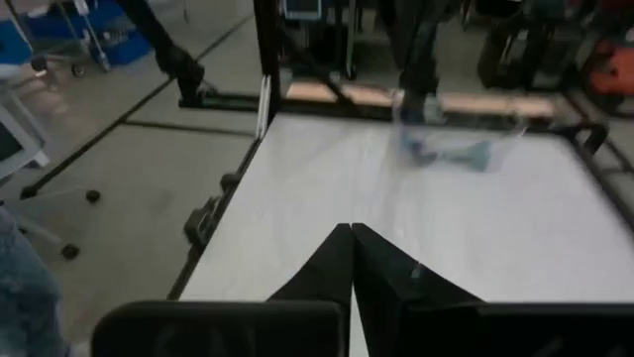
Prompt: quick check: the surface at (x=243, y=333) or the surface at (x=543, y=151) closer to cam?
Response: The surface at (x=243, y=333).

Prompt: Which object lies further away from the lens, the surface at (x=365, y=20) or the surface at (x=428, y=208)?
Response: The surface at (x=365, y=20).

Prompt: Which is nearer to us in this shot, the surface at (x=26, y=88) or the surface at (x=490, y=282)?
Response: The surface at (x=490, y=282).

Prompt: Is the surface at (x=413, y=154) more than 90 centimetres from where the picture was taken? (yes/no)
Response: No.

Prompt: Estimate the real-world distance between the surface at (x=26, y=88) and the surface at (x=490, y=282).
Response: 397.7 centimetres.

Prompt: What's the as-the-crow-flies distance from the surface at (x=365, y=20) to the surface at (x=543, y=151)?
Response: 265.9 centimetres.

